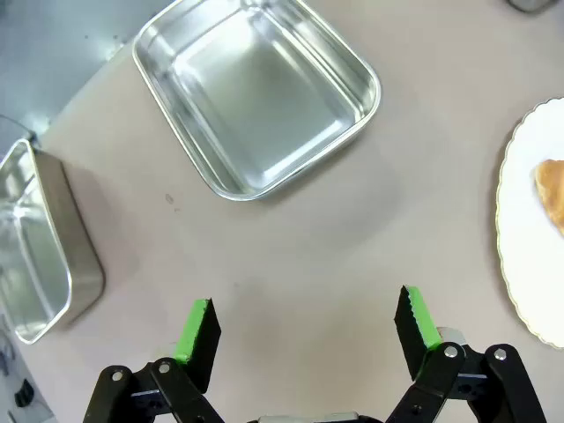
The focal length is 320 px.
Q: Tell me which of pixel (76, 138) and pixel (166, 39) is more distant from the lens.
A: Pixel (76, 138).
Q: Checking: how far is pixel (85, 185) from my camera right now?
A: 278 millimetres.
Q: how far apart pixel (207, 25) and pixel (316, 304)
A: 258 millimetres.
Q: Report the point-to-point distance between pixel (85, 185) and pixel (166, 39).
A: 161 millimetres.
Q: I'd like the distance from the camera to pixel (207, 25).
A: 250 millimetres.
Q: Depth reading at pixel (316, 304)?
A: 233 millimetres.
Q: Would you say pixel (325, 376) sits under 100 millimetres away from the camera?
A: No.
